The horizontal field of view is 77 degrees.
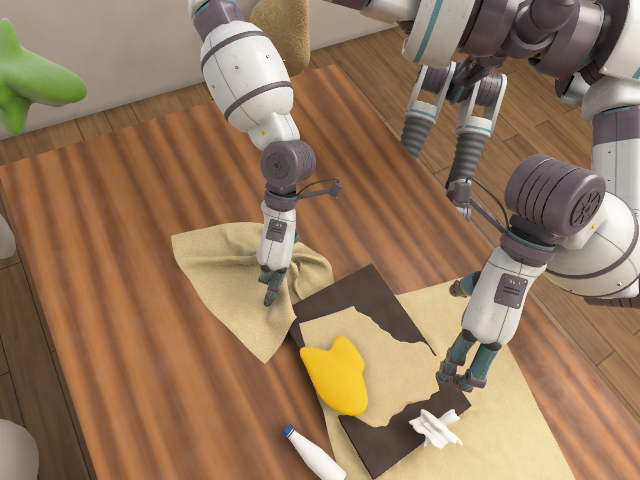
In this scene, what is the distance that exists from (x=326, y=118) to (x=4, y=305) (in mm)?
1377

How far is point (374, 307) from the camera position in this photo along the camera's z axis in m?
0.86

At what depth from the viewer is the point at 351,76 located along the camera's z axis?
2.35 meters

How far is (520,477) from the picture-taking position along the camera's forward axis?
75.8 centimetres

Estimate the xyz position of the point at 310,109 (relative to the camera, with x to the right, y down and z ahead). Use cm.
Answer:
(-2.7, -37.2, 115.2)

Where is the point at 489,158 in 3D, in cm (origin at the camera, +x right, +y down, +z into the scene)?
(91.1, -43.8, 217.0)

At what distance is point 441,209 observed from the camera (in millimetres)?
1038

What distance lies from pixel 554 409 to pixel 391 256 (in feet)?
1.50

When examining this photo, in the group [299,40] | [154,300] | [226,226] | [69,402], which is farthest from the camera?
[299,40]

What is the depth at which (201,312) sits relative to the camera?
835mm

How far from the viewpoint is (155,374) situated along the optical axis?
2.518 ft

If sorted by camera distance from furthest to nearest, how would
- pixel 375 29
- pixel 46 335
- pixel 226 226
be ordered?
pixel 375 29, pixel 46 335, pixel 226 226

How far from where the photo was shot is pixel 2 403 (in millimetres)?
1352

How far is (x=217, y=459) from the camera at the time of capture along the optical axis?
0.71m

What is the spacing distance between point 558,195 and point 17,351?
1.72 metres

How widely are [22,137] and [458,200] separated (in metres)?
2.10

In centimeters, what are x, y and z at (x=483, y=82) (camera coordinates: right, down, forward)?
(52.2, -50.3, 129.0)

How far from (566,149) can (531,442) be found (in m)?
2.00

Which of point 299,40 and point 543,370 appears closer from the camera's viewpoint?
point 543,370

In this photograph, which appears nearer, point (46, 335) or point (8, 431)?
point (8, 431)

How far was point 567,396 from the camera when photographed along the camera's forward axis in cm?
84.5

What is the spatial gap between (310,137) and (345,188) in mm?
186

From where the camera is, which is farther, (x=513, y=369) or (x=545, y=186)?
(x=513, y=369)
